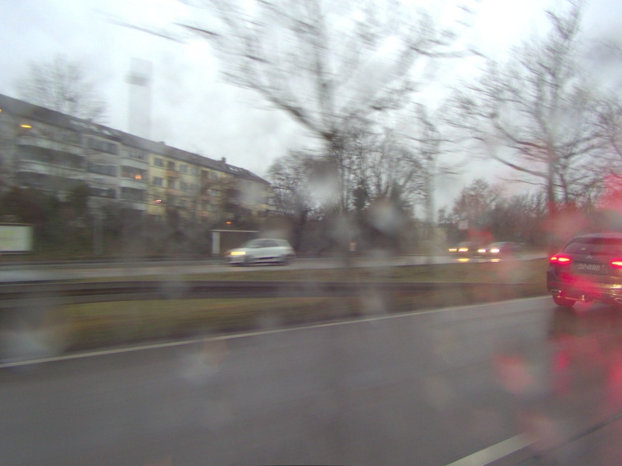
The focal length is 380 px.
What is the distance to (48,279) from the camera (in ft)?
18.5

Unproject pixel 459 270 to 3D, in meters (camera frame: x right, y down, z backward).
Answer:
(7.09, 1.70, -18.39)

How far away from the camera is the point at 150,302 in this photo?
8.16 metres

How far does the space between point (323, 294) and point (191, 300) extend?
2896 millimetres

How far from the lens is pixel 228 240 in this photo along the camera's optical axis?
3698 cm

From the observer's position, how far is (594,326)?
6.63m

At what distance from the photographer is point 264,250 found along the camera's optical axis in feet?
72.2

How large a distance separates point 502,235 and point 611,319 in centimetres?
5958

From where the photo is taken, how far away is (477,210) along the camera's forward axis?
56462 mm

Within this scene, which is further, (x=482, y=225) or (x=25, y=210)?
(x=482, y=225)

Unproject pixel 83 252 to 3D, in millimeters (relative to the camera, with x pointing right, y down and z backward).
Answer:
(-17220, 1435, -28707)

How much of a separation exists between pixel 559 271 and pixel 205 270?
9.81m

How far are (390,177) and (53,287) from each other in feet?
144

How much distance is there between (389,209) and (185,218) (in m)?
22.9

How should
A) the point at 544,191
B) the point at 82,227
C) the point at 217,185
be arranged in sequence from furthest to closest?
the point at 217,185 > the point at 82,227 > the point at 544,191

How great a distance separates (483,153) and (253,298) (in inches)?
616

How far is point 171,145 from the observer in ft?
116

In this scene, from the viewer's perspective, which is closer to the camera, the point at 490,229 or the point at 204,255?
the point at 204,255

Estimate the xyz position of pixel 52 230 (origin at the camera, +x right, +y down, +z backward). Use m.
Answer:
(-20.10, -0.15, -29.42)

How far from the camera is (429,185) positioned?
17350mm

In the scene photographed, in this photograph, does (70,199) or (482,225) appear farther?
(482,225)

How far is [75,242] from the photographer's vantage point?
98.1 ft

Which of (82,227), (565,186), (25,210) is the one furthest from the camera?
(82,227)
